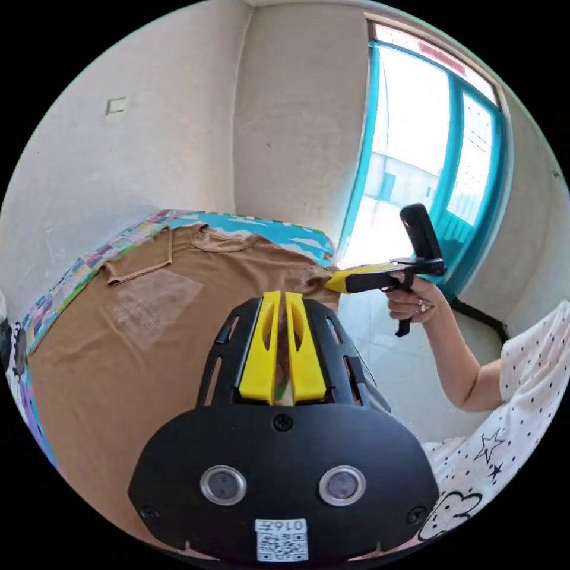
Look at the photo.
nearer the camera? the surface at (204, 180) or the surface at (170, 281)
Answer:
It looks like the surface at (170, 281) is nearer.
So how far away from us is the surface at (429, 236) in this picture, in centimetres?
Answer:
Maybe 16.7 centimetres.
So is the surface at (195, 257) further from the camera than 20 centimetres, would you say? (Y/N)
Answer:
Y
How much more depth does the surface at (216, 200) have than the surface at (164, 325), in centimetres?
Answer:
Roughly 97.1 centimetres.
What's the 3D distance the surface at (165, 418) to the surface at (164, 325), in centimetres?
Answer:
Straight line: 17.2 centimetres.
Distance between the surface at (216, 200) and the surface at (195, 257) please
(in centimetres)
Answer:
Best guess: 112.1 centimetres.
